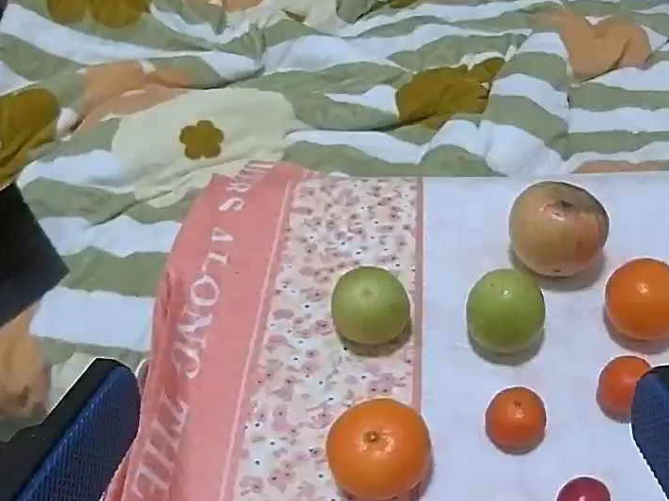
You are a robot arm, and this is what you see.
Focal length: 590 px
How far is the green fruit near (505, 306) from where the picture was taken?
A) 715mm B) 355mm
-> B
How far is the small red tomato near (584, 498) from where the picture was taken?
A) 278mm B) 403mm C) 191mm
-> A
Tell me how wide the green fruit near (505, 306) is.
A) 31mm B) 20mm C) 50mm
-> C
